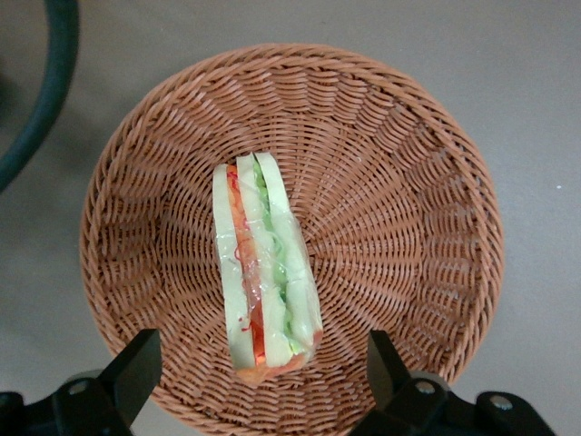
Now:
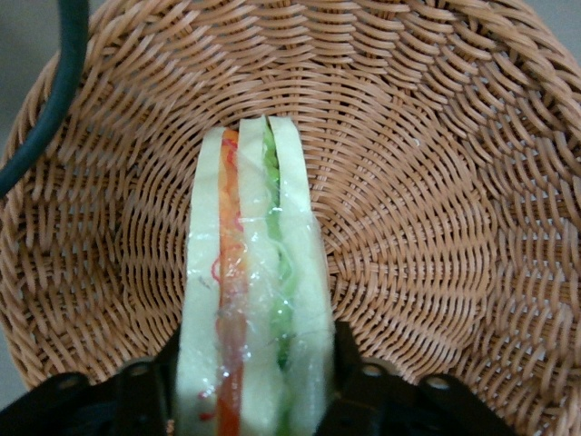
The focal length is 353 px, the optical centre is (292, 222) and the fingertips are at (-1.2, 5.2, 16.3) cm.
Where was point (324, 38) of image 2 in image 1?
[288, 98]
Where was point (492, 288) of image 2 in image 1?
[425, 255]
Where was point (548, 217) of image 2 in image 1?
[448, 202]
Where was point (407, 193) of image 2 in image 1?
[355, 195]
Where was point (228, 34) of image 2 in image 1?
[225, 102]
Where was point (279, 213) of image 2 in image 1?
[270, 215]
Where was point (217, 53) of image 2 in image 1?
[218, 113]
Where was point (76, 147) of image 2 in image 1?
[130, 185]
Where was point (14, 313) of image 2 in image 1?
[100, 300]
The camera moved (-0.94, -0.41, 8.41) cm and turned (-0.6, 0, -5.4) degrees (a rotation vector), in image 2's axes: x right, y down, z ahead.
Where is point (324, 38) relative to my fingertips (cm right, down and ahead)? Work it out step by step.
Match in image 1: (288, 98)
Lens distortion: small
With the camera's turn undone = (288, 98) rotated by (0.6, 0, 5.4) degrees = (300, 94)
Parallax in y = 94 - 38 = 56 px
Pixels from centre = 94 - 222 = -128 px
Depth = (focal length * move down - pixels from centre * move ahead) / parallax = (353 * (-0.41) - (-128) * 8.41) / 56 = (-144.73 - (-1076.48)) / 56 = 931.75 / 56 = 16.6 cm
Right of the camera = (x - centre x) * depth / focal length = (324 - 292) * 16.6 / 353 = 1.5 cm
Down from the camera = (y - centre y) * depth / focal length = (38 - 222) * 16.6 / 353 = -8.7 cm
From the fingertips = (right, down, depth) - fingertips = (1.5, -8.7, 16.6) - (-1.2, 5.2, 16.3) = (2.7, -13.9, 0.3) cm
Would the fingertips close on that exact spot? no
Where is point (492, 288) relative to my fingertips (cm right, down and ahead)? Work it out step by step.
Match in image 1: (425, 255)
Lens distortion: small
With the camera's turn undone = (425, 255) rotated by (0.6, 0, 5.4) degrees = (421, 264)
Parallax in x = 421 - 492 = -71 px
Pixels from centre = 421 - 292 = 129 px
Depth = (focal length * move right - pixels from centre * move ahead) / parallax = (353 * (-0.94) - 129 * 8.41) / (-71) = (-331.82 - 1084.89) / (-71) = -1416.71 / (-71) = 20.0 cm
Right of the camera = (x - centre x) * depth / focal length = (492 - 292) * 20.0 / 353 = 11.3 cm
Down from the camera = (y - centre y) * depth / focal length = (288 - 222) * 20.0 / 353 = 3.7 cm
From the fingertips = (right, down, depth) - fingertips = (11.3, 3.7, 20.0) - (-1.2, 5.2, 16.3) = (12.5, -1.5, 3.7) cm
Would the fingertips close on that exact spot? no
